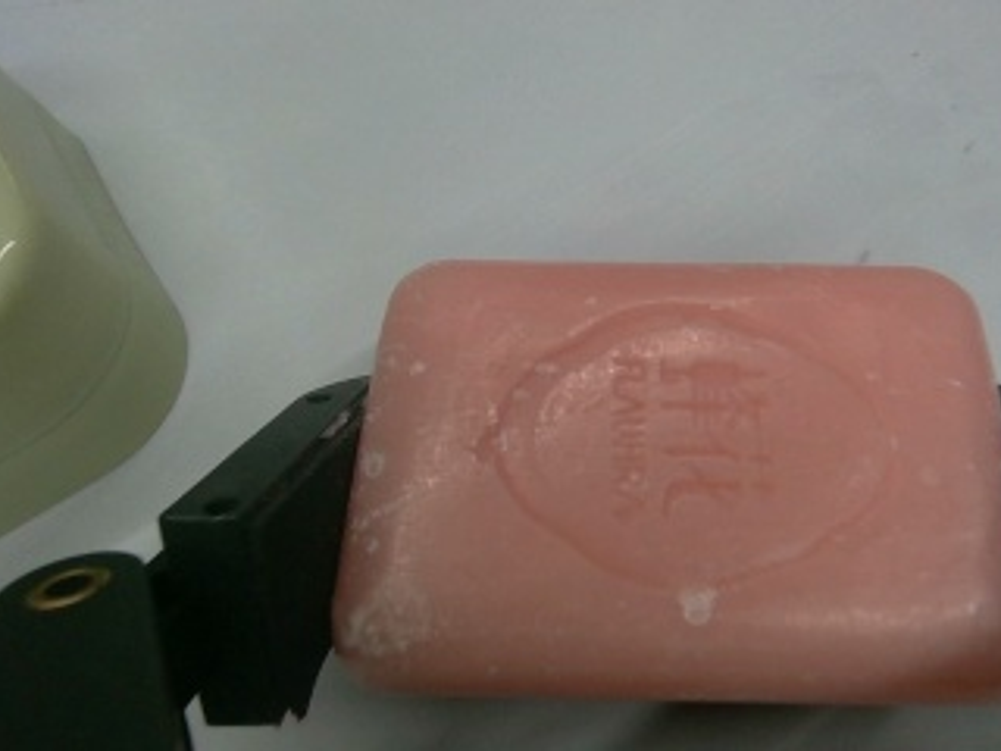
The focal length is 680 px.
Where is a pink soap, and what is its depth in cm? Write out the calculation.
Location: (686, 508)
Endpoints: (691, 697), (697, 268)
Apparent span = √((697 − 691)² + (697 − 268)²) = 429 px
True span ≈ 4.3 cm
Distance from the camera = focal length × true span / apparent span = 680 × 4.3 / 429 = 6.8 cm
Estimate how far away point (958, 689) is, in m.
0.06
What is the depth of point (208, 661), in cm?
6.3
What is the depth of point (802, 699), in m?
0.06
